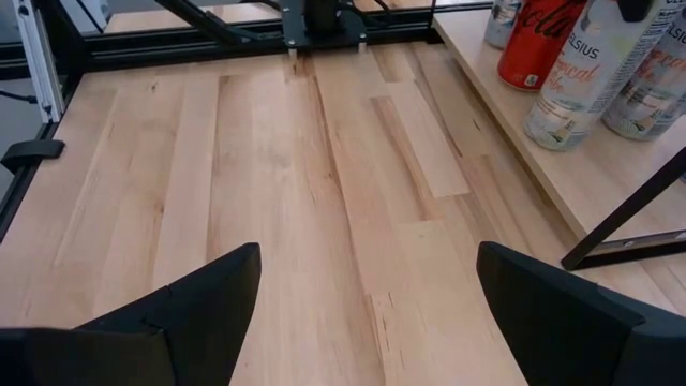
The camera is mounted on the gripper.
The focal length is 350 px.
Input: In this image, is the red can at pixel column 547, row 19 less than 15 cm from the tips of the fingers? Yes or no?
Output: No
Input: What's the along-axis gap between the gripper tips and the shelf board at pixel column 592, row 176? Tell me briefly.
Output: Approximately 21.3 cm.
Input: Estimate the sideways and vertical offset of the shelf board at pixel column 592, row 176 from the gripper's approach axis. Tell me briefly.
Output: Shift 22.7 cm right and 4.2 cm down.
